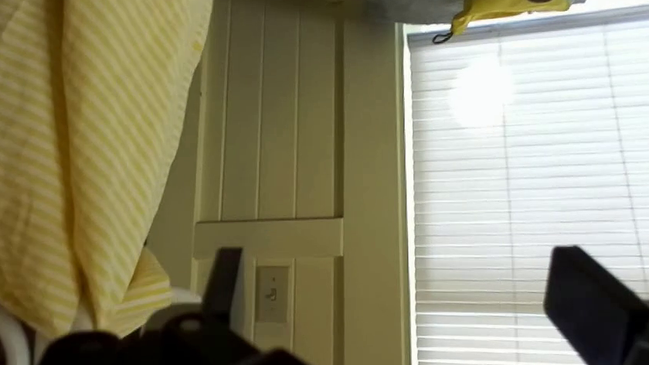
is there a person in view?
No, nobody's visible.
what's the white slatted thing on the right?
It's a set of window blinds with bright light coming through.
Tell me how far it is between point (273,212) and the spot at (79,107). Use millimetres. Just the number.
882
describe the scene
An indoor view with yellow-and-white striped fabric on the left, a paneled surface with a switch plate in the middle, and a bright window with closed white blinds on the right. Dark gripper parts show along the bottom and right, and something yellow and grey pokes in at the top.
